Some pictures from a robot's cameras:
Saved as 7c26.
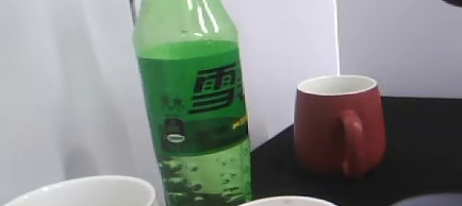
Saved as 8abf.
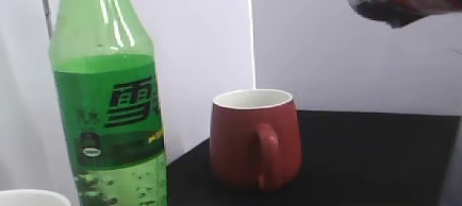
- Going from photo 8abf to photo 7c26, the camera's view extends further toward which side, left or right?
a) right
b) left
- b) left
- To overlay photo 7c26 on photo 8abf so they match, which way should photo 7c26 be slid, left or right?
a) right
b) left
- b) left
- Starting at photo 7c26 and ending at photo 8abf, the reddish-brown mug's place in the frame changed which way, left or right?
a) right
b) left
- b) left
